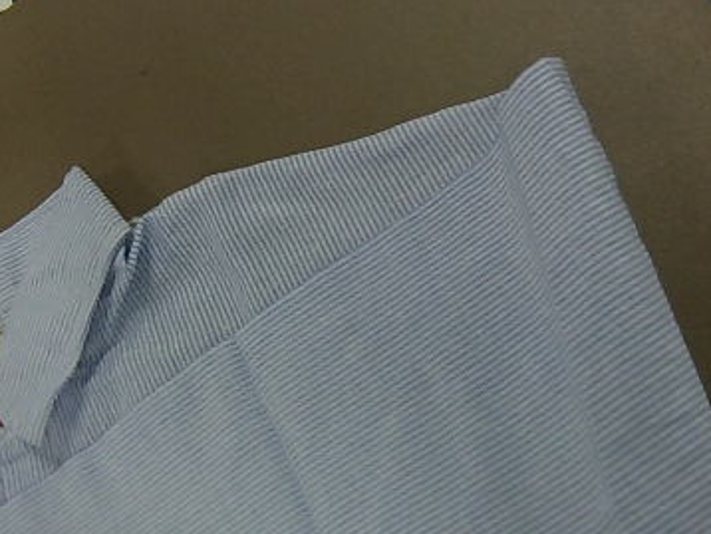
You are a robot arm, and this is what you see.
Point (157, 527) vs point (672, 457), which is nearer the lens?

That's point (672, 457).

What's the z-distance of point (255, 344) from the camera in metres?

About 0.367m.

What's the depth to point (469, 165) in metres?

0.348m or so.

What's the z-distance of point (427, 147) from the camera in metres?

I'd estimate 0.356m.

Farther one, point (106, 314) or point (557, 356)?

That would be point (106, 314).

